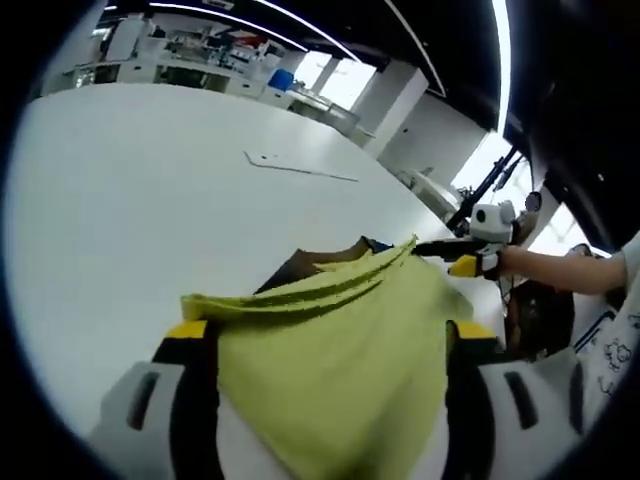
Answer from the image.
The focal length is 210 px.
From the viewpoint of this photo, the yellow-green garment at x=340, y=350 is 146 mm away.
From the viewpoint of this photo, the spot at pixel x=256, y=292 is 155 mm away.
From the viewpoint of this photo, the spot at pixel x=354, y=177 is 530 mm away.
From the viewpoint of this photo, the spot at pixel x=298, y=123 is 740 mm away.
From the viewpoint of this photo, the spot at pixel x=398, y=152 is 4791 mm away.
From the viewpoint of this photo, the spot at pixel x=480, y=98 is 2863 mm away.
